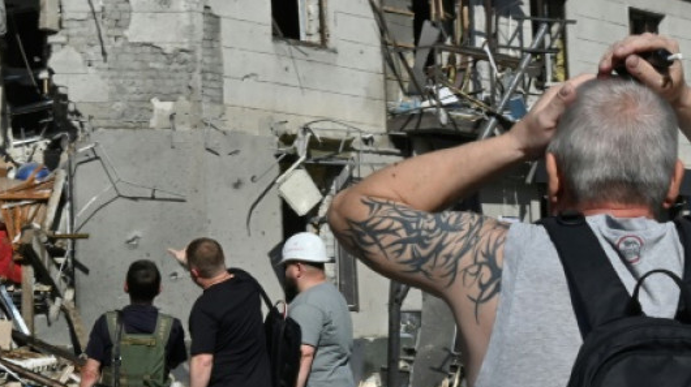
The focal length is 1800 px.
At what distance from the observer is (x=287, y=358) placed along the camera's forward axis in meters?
9.93

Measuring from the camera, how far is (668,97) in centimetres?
378

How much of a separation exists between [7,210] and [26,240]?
841mm

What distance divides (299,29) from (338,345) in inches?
549

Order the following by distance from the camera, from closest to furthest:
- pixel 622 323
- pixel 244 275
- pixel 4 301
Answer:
pixel 622 323 < pixel 244 275 < pixel 4 301

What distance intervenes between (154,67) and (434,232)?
1855 cm

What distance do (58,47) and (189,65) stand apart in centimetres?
159

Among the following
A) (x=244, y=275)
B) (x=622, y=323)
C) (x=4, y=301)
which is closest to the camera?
(x=622, y=323)

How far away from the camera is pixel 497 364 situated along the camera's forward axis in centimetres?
345

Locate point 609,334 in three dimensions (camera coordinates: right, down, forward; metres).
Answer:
(0.48, 0.25, 3.23)

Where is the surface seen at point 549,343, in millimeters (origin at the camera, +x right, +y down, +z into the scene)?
(383, 282, 3381)

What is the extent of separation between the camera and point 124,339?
32.0ft

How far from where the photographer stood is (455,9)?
85.2ft

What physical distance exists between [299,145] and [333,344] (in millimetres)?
12721

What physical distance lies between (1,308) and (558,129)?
60.6 ft

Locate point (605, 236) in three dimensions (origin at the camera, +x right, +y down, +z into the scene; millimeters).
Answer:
(497, 82, 3430)

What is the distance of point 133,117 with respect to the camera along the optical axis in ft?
72.0

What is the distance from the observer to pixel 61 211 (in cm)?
2196

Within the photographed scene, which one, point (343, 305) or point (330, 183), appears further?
point (330, 183)

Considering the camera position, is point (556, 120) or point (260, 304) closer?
point (556, 120)

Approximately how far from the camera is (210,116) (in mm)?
22126

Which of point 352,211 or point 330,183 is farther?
point 330,183

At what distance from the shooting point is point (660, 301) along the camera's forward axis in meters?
3.35
